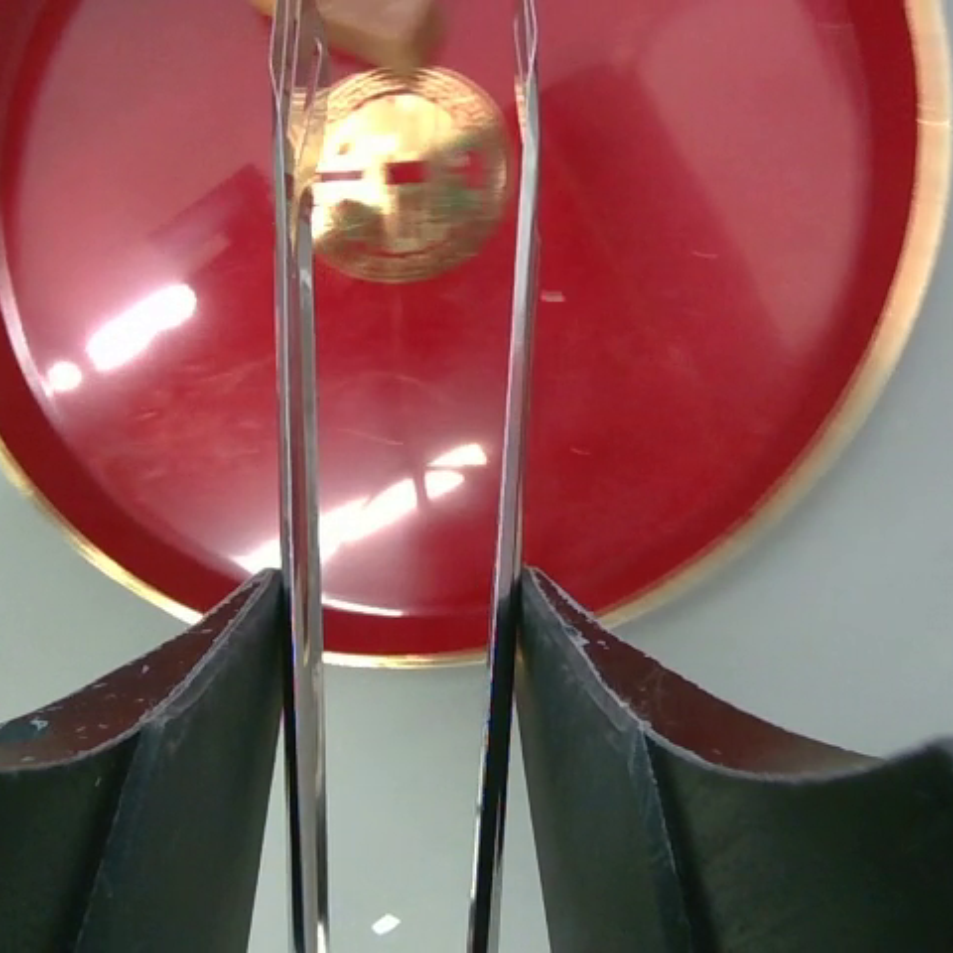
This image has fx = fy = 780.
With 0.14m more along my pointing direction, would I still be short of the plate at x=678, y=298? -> no
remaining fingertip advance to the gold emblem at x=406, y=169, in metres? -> 0.15m
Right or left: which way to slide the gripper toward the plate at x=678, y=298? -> right
